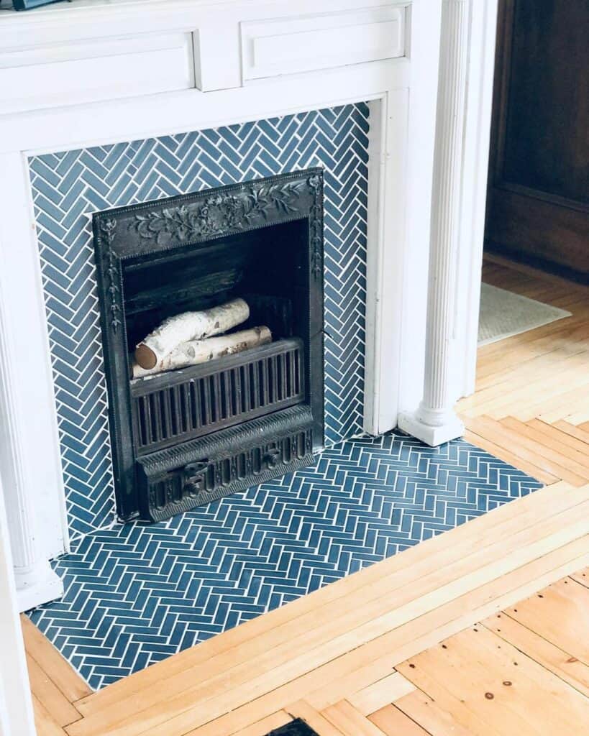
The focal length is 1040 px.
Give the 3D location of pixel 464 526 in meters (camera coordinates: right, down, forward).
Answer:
(0.59, 0.55, 3.60)

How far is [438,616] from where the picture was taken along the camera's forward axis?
315 centimetres

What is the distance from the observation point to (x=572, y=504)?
3.69 meters

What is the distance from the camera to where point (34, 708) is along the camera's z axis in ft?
9.31

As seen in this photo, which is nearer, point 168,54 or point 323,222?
point 168,54

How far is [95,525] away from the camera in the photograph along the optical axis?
11.7 ft

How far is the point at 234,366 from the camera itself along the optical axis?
12.2ft

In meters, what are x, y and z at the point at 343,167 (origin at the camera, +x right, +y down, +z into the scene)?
(0.18, -0.73, 3.76)

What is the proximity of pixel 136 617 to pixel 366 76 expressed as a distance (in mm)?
1965

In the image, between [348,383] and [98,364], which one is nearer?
[98,364]

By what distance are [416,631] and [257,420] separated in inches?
42.3

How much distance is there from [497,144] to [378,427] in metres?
2.37

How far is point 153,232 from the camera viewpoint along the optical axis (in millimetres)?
3357

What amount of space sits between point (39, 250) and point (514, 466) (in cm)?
194

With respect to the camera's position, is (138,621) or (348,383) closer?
(138,621)

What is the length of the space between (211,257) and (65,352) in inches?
26.9

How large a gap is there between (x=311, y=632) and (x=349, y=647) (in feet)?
0.44

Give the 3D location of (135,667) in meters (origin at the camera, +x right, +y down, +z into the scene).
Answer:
(-0.45, 0.85, 2.97)

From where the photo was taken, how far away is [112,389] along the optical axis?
3430 mm

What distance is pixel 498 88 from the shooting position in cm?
570

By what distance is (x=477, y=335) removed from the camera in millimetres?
4539
